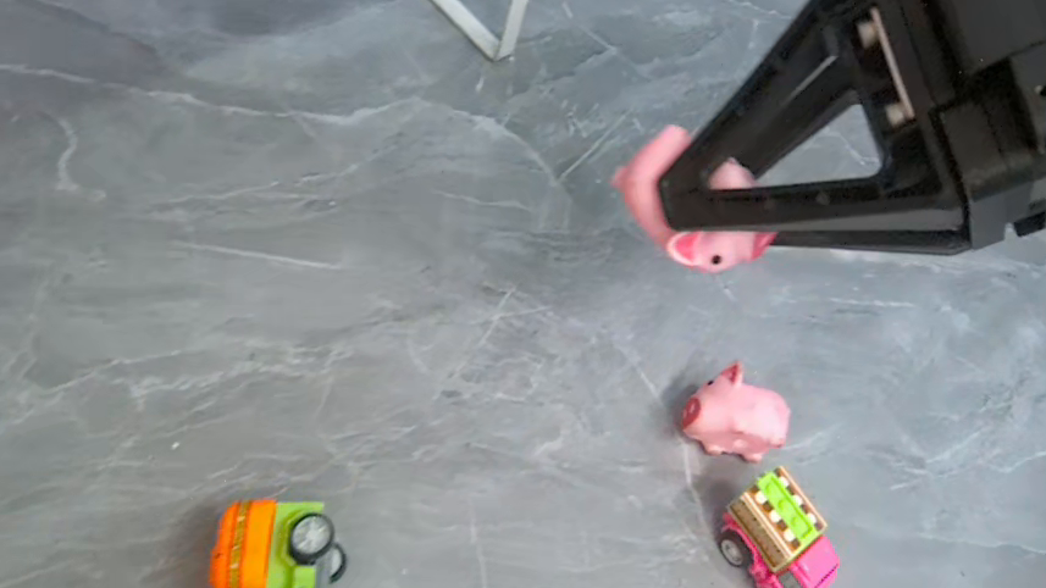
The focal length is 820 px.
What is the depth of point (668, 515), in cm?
33.4
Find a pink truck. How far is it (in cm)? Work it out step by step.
Pixel: (771, 525)
Edge pixels: (748, 574), (821, 515)
Span in the image = √((821 - 748)² + (574 - 515)²) = 94 px
Physical span ≈ 3.7 cm
Depth = focal length × physical span / span in the image = 820 × 3.7 / 94 = 32.3 cm
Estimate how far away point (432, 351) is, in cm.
33.4
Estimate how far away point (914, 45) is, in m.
0.192
